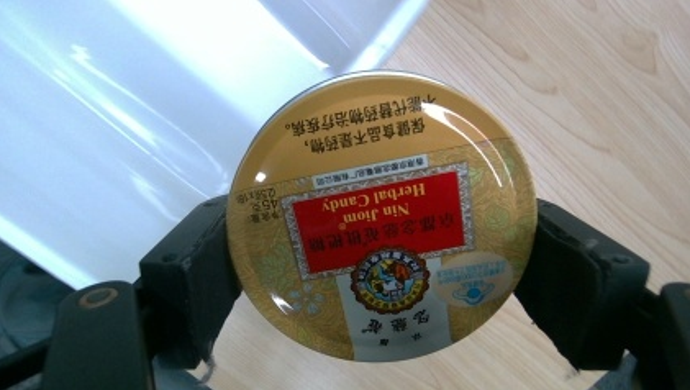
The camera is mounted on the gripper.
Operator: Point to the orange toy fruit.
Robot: There isn't an orange toy fruit in this view.
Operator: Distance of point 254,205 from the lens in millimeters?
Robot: roughly 77 mm
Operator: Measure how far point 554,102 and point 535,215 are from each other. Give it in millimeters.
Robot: roughly 227 mm
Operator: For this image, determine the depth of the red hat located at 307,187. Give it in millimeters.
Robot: I can't tell, because I don't see any red hat.
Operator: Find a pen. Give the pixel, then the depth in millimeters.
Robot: I don't see the pen anywhere in the frame.
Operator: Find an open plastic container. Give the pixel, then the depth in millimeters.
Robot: 120,122, 239 mm
